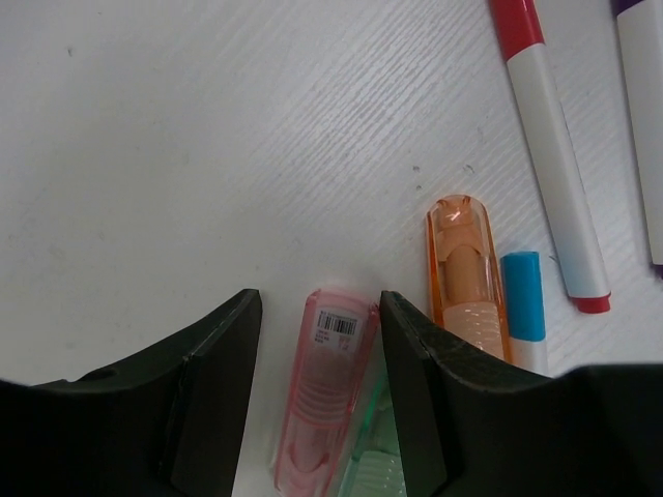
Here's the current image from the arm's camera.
What's the distance between the gripper's fingertips and the pink capsule?
A. 3.7 cm
B. 7.9 cm
C. 1.7 cm
D. 17.0 cm
A. 3.7 cm

